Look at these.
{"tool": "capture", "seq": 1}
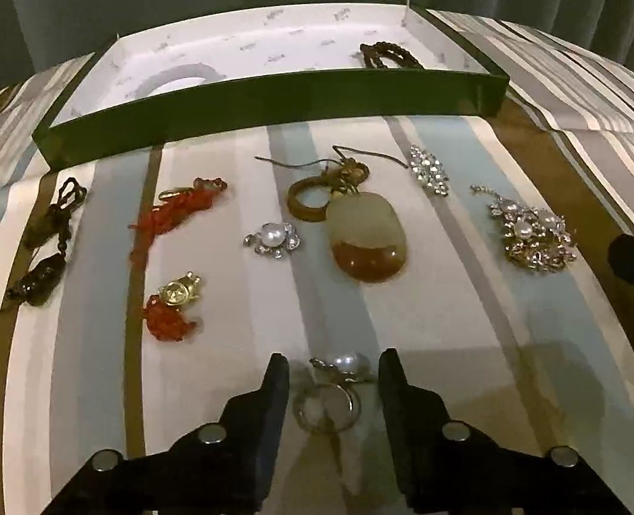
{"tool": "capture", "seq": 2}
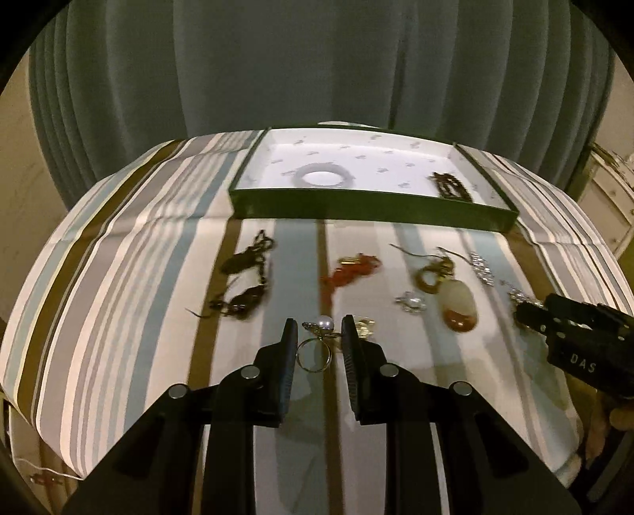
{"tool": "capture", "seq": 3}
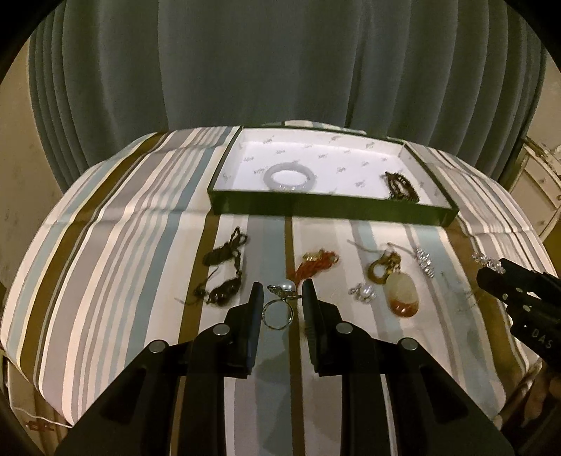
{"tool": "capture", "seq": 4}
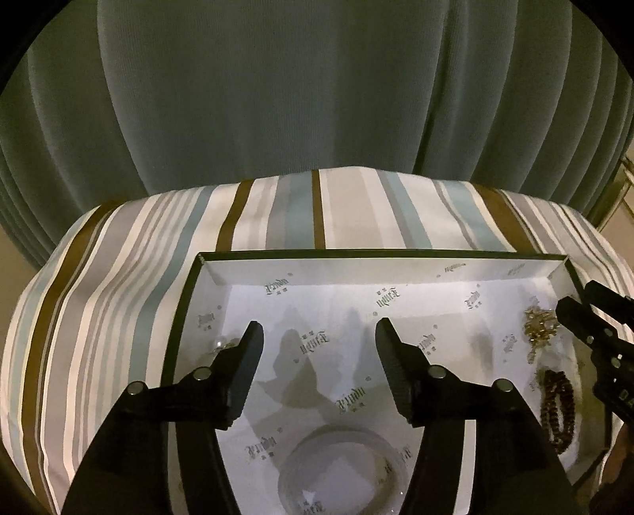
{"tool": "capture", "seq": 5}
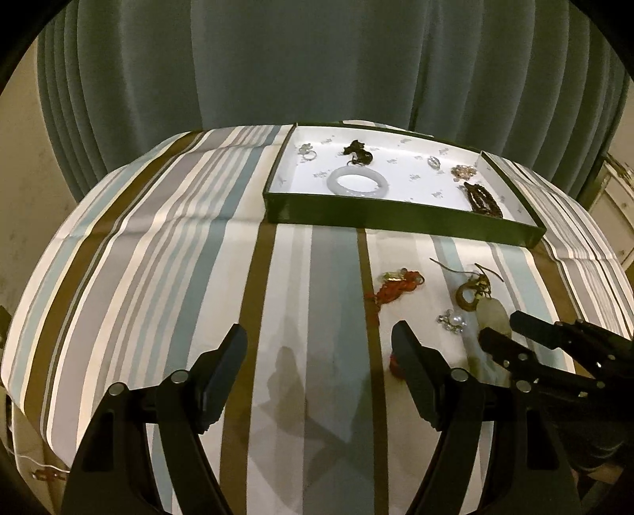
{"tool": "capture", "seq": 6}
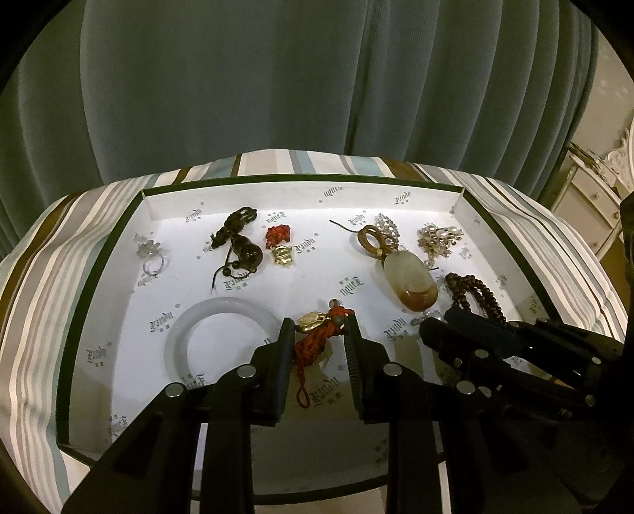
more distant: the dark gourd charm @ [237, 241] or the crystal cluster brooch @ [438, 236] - the crystal cluster brooch
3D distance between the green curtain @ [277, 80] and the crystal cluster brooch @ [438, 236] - 17.7 inches
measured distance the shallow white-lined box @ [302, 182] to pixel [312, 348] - 5.5 inches
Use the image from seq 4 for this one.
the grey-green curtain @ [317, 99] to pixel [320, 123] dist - 2.1 inches
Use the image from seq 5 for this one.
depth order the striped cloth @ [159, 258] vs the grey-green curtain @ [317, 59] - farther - the grey-green curtain
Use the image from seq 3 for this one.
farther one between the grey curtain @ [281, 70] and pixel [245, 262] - the grey curtain @ [281, 70]
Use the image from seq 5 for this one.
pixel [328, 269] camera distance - 7.7 inches
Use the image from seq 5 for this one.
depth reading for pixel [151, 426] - 4.1 inches
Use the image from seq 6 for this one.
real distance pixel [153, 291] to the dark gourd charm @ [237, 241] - 2.9 inches
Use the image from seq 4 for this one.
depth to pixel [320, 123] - 16.0 inches
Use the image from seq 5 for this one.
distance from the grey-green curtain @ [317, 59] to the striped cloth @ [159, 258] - 25.3 inches
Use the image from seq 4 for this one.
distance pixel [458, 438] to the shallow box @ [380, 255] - 4.6 inches
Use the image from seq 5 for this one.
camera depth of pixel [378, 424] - 4.7 inches
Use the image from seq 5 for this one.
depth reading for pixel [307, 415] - 4.9 inches
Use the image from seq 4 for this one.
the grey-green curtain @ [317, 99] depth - 14.4 inches
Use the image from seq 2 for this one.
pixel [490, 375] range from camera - 5.3 inches
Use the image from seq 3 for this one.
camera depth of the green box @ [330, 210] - 9.3 inches
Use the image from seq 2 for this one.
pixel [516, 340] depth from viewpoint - 5.9 inches
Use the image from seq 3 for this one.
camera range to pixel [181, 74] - 20.3 inches
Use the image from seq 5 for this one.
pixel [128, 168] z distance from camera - 13.1 inches
